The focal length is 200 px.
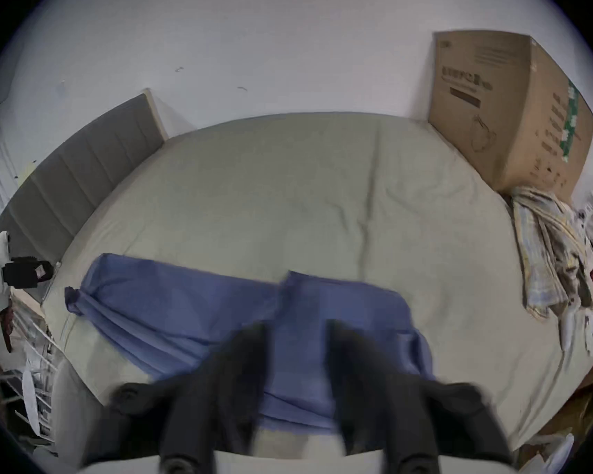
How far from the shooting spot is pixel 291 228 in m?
0.329

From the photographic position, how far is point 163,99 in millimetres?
787

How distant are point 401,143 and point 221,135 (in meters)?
0.699

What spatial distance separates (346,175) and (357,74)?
26.27 inches

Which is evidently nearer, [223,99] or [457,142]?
[457,142]

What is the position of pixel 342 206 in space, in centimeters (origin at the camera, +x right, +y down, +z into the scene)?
(8.4, -5.5, 35.2)

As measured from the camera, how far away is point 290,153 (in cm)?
52.0

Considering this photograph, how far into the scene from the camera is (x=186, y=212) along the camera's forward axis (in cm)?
39.7

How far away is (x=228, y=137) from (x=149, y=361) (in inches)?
30.54

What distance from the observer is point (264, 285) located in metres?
0.262

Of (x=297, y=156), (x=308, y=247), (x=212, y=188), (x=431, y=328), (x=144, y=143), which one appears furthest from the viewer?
(x=144, y=143)

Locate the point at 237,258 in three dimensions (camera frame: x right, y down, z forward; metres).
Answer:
(-0.093, 0.034, 0.300)

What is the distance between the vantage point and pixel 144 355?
0.595 feet

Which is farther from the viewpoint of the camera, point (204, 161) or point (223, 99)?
point (223, 99)

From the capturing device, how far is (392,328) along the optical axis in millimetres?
197

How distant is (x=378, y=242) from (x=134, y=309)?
1.358 feet

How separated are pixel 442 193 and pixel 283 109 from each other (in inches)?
32.28

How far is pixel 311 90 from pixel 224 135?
1.496 feet

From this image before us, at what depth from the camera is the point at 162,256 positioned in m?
0.320

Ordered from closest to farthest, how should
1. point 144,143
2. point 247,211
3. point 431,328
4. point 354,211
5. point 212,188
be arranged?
point 431,328 → point 354,211 → point 247,211 → point 212,188 → point 144,143

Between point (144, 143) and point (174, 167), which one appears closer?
point (174, 167)

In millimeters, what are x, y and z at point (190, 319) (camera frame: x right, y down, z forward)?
(-144, 112, 227)

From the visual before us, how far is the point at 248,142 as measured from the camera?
62.2cm
